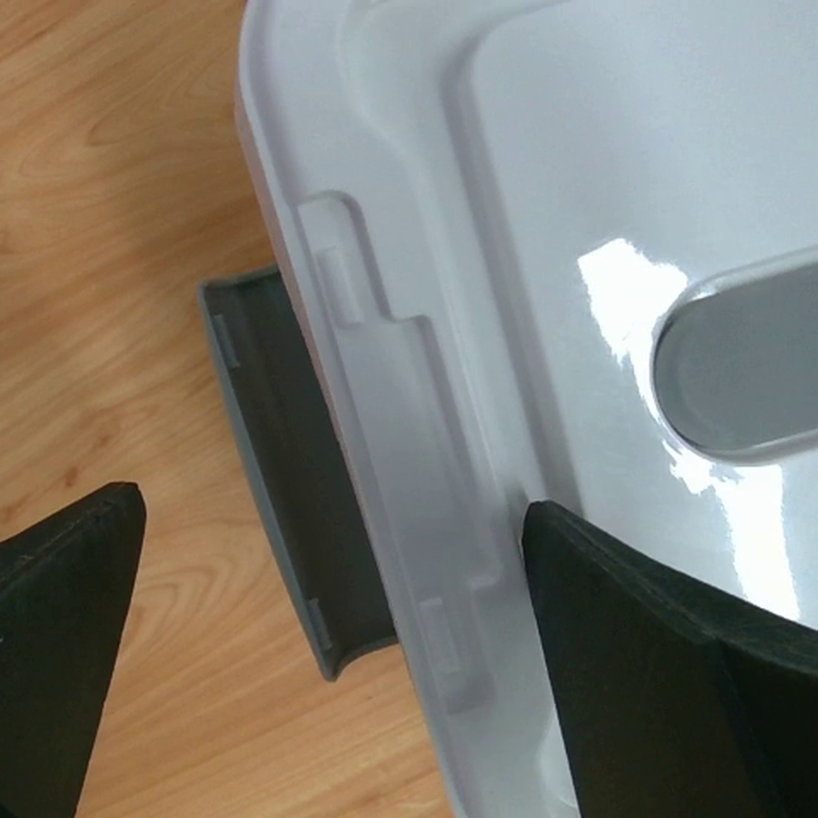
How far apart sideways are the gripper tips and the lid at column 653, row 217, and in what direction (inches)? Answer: 2.4 right
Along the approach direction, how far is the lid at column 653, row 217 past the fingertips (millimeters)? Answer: 40
